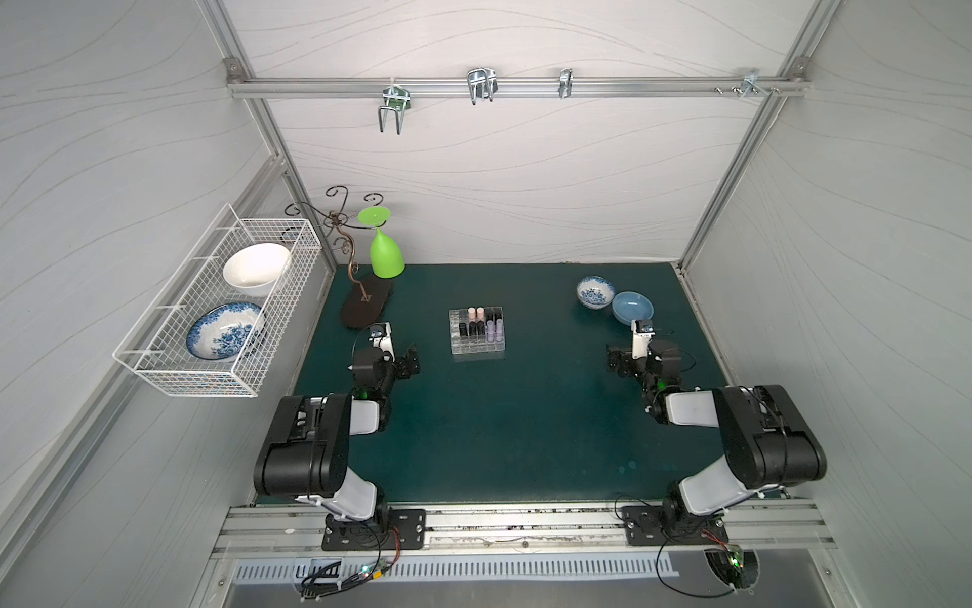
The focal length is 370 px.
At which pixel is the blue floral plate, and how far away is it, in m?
(219, 332), 0.654 m
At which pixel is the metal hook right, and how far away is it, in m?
(750, 84), 0.787 m
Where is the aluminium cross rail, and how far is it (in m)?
(508, 86), 0.807 m
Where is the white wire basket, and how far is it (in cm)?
(218, 321), 65.4 cm
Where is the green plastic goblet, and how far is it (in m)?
(387, 262), 0.941 m
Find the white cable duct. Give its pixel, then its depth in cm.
(655, 566), 66.3 cm
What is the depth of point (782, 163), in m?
0.87
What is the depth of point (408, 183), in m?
1.05
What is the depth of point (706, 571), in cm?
70.9
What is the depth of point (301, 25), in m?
0.76
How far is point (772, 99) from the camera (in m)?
0.86
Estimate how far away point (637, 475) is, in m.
0.83
